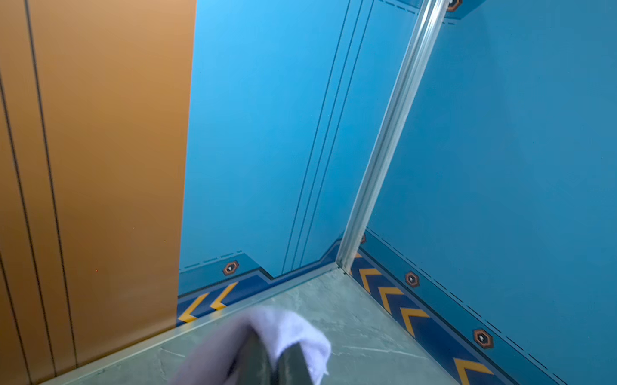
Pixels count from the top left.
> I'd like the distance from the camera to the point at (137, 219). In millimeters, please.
roughly 509 mm
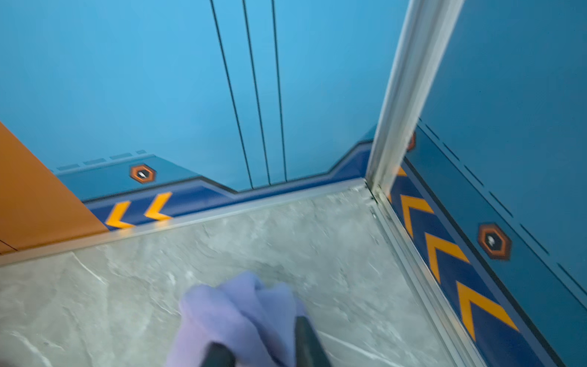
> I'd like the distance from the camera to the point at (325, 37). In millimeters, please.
roughly 355 mm
